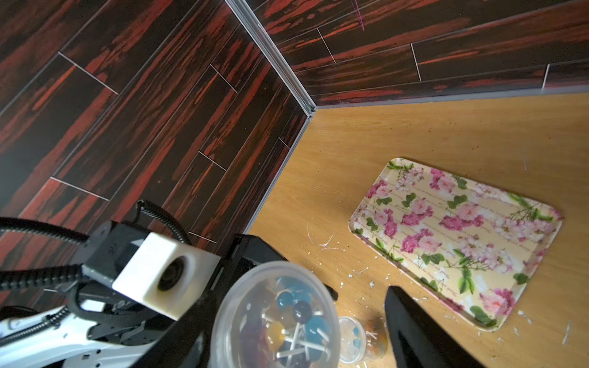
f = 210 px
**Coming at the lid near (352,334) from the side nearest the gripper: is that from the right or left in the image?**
left

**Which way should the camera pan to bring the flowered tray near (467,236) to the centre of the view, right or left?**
right

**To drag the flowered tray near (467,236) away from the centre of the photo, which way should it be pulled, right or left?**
right

